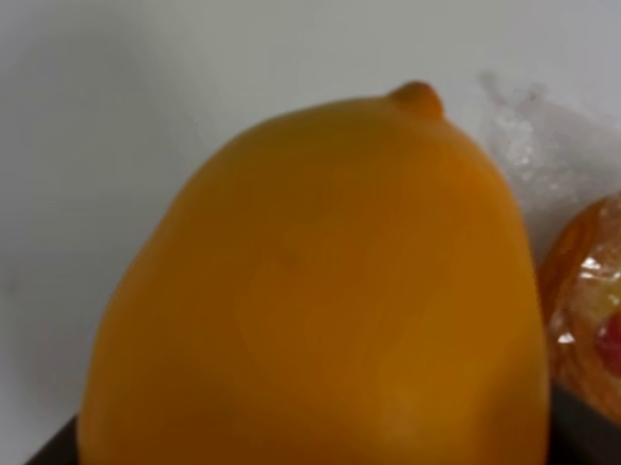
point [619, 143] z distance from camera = 8.5 inches
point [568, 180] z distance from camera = 8.4 inches
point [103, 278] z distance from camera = 7.9 inches
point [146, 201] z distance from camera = 8.0 inches
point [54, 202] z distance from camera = 7.9 inches
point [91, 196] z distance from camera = 7.9 inches
